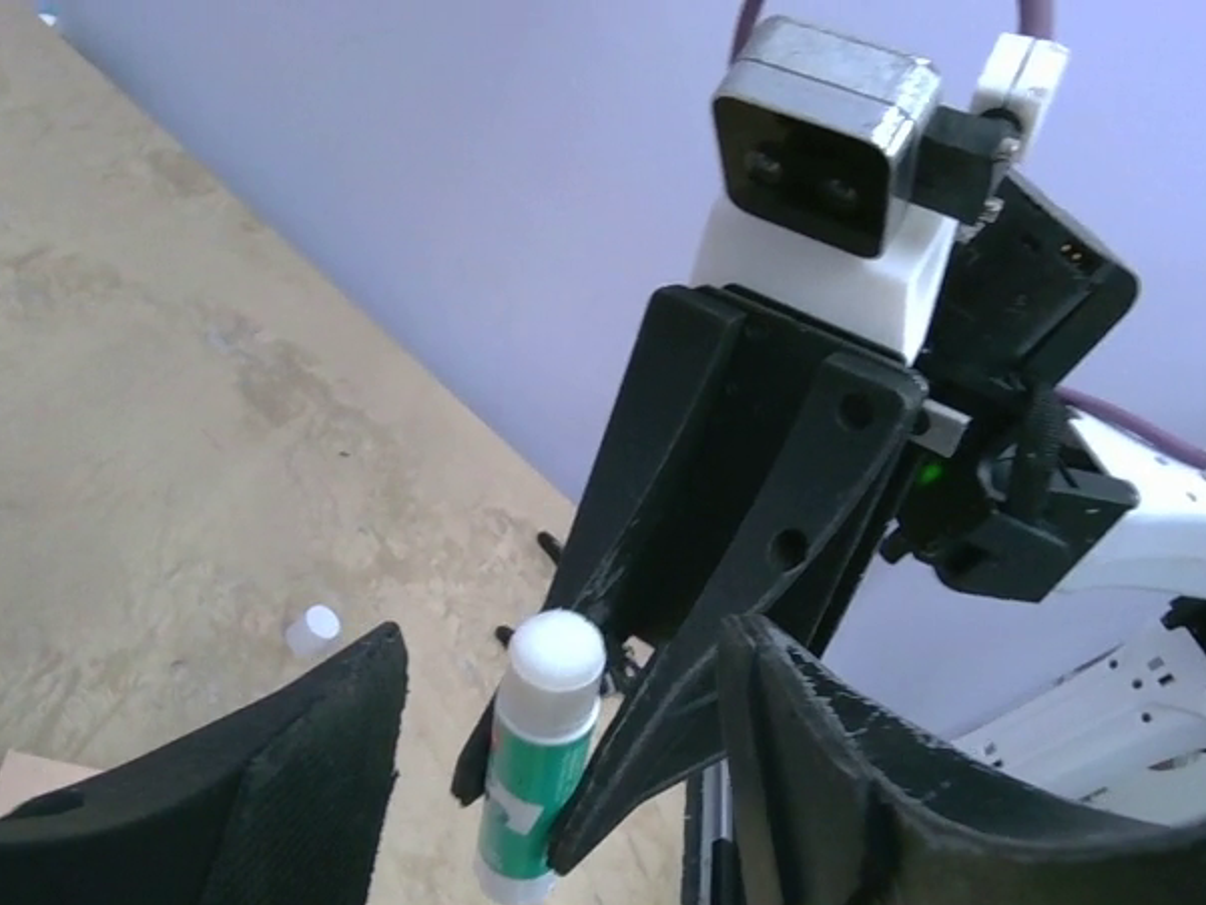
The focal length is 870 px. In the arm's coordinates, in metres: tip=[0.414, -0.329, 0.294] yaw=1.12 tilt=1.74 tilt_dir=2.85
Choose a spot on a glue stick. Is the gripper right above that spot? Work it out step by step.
Glue stick: pixel (546, 693)
Spot straight below the gripper: (534, 662)
Error right in the image ≈ 0.005 m
Error up in the image ≈ -0.002 m
Image right, in the arm's axes = (cos(yaw), sin(yaw)) = (cos(1.12), sin(1.12)) = (0.436, 0.900)
Image up, in the arm's axes = (-sin(yaw), cos(yaw)) = (-0.900, 0.436)
Move = error right × image right + error up × image up = 0.005 × (0.436, 0.900) + (-0.002) × (-0.900, 0.436) = (0.004, 0.004) m
New position = tip + move = (0.414, -0.329) + (0.004, 0.004) = (0.418, -0.325) m
Length of the move = √(0.004² + 0.004²) = 0.006 m
Lined up (within 0.02 m)? 0.006 < 0.02, so yes
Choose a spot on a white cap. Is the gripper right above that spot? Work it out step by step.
White cap: pixel (316, 631)
Spot straight below the gripper: (534, 662)
Error right in the image ≈ 0.036 m, ignoring height (the point only appears left of the landing spot because of the viewpoint)
Error up in the image ≈ 0.214 m
Image right, in the arm's axes = (cos(yaw), sin(yaw)) = (cos(1.12), sin(1.12)) = (0.436, 0.900)
Image up, in the arm's axes = (-sin(yaw), cos(yaw)) = (-0.900, 0.436)
Move = error right × image right + error up × image up = 0.036 × (0.436, 0.900) + 0.214 × (-0.900, 0.436) = (-0.177, 0.126) m
New position = tip + move = (0.414, -0.329) + (-0.177, 0.126) = (0.237, -0.203) m
Length of the move = √((-0.177)² + 0.126²) = 0.217 m
Lined up (within 0.02 m)? 0.217 ≥ 0.02, so no
